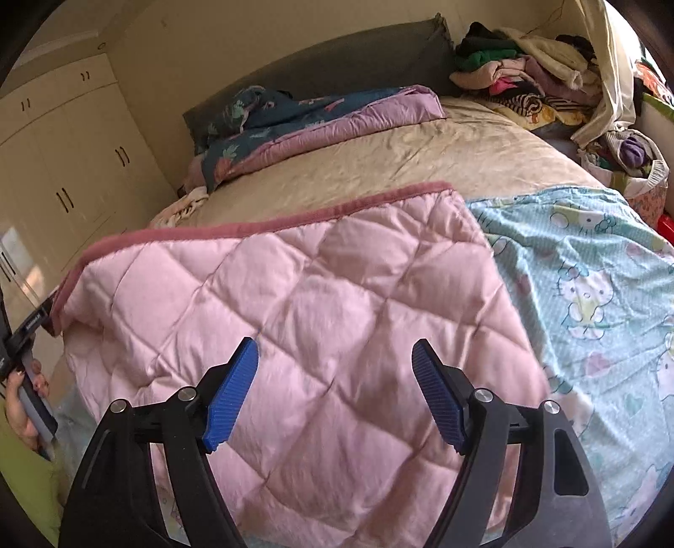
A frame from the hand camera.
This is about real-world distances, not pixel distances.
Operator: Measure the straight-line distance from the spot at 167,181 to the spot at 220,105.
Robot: Approximately 1.25 metres.
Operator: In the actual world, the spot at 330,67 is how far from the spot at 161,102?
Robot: It's about 1.70 metres.
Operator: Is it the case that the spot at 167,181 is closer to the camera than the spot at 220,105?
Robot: no
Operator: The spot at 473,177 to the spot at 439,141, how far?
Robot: 0.28 metres
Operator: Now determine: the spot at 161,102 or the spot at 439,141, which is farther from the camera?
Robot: The spot at 161,102.
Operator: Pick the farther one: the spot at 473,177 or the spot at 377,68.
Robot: The spot at 377,68 is deeper.
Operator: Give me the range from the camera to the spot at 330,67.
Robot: Somewhere near 1.30 metres.
